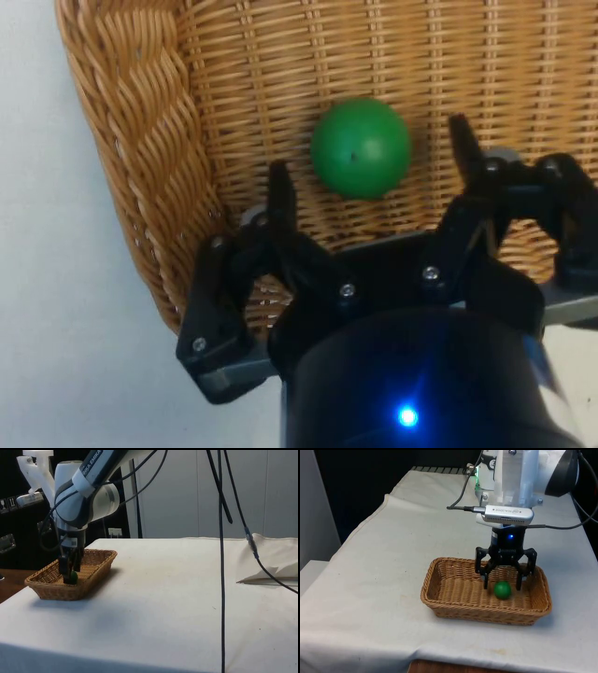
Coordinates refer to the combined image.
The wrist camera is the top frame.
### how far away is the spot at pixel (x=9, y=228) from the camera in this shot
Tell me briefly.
Depth: 31.8 cm.

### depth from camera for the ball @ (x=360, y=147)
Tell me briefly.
24.9 cm, roughly.

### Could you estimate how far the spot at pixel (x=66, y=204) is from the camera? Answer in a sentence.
Its depth is about 31.1 cm.

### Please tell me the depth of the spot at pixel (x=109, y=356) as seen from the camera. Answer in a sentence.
The spot at pixel (x=109, y=356) sits about 35.9 cm away.

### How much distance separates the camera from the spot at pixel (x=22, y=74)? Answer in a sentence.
It's about 27.9 cm away.

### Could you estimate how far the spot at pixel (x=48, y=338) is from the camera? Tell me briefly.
35.3 cm or so.

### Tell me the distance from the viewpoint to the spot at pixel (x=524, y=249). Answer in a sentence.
It's about 28.6 cm away.

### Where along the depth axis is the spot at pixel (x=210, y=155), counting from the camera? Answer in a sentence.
The depth is 27.8 cm.

